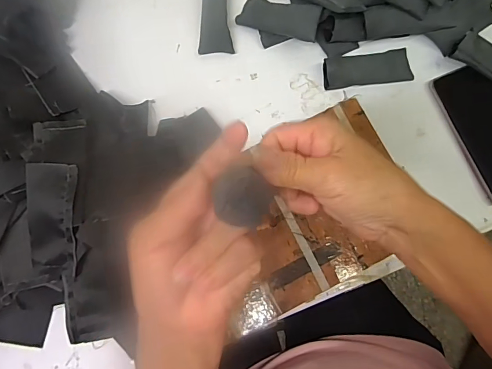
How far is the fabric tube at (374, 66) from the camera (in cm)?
45.4
